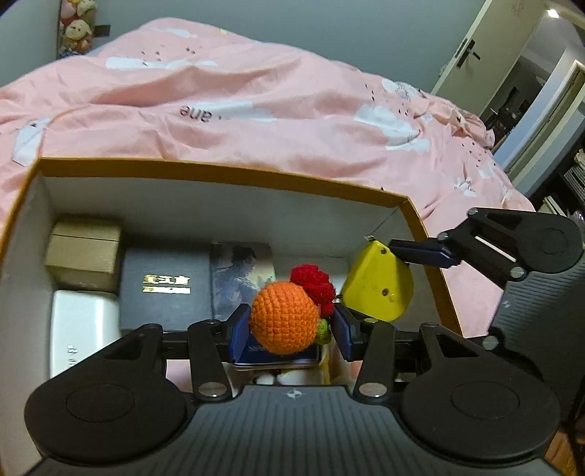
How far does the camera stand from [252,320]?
140 millimetres

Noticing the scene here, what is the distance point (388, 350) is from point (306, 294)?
0.226 feet

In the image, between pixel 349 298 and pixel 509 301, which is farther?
pixel 349 298

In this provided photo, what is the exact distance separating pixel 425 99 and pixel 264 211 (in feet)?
3.240

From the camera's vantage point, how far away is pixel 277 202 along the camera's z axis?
20.5 centimetres

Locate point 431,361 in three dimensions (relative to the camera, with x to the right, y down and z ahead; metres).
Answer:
(0.040, 0.034, 0.067)

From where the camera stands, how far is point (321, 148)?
361mm

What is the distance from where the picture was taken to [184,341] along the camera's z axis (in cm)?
8.9

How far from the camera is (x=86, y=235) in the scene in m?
0.155

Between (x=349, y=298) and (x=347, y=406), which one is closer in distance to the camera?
(x=347, y=406)

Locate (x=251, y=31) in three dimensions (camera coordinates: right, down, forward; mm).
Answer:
(-270, -1335, 1309)

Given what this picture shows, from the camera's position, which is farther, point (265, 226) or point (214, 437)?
point (265, 226)

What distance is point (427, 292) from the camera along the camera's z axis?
0.205 metres

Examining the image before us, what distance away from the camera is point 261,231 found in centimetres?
23.4

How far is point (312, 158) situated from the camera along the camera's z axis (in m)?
0.344

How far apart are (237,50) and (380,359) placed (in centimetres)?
59.6

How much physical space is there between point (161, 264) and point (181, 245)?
2.5 centimetres

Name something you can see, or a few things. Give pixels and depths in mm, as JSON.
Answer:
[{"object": "tape measure", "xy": [376, 286], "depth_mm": 183}, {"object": "red knitted tuft", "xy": [313, 283], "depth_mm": 148}, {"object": "door", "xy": [471, 51], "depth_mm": 1204}, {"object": "photo card", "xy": [242, 271], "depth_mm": 232}, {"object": "dark booklet", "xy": [166, 289], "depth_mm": 188}, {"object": "open orange-rimmed box", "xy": [219, 171], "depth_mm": 166}]
